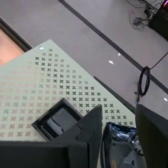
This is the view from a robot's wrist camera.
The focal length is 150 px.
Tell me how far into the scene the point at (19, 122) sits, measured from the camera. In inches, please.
9.2 in
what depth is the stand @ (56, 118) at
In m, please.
0.235 m
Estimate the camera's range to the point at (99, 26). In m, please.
1.872 m
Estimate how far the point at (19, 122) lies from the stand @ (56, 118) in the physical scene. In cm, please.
5.3 cm
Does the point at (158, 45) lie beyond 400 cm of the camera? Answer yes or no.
no
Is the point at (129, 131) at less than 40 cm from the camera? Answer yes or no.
yes
